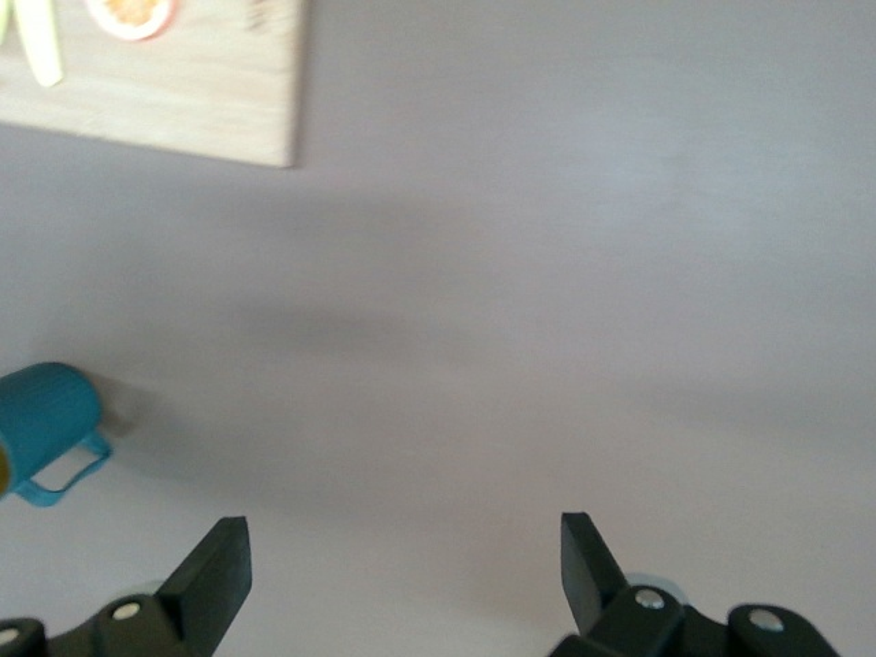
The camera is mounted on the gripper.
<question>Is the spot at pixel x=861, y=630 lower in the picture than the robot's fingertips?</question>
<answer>Yes.</answer>
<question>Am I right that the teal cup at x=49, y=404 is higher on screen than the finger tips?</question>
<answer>Yes.</answer>
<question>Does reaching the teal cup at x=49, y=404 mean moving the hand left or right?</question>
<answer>left</answer>
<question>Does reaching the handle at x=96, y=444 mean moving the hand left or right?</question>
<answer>left</answer>
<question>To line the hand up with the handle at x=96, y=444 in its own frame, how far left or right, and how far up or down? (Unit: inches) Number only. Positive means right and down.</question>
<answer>(-11.0, 2.7)</answer>
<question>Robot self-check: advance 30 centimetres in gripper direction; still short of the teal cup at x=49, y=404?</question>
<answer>No.</answer>
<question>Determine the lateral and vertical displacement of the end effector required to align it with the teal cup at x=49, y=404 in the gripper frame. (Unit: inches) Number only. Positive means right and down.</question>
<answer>(-11.2, 0.9)</answer>
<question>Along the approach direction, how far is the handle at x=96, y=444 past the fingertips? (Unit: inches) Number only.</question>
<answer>10.9</answer>
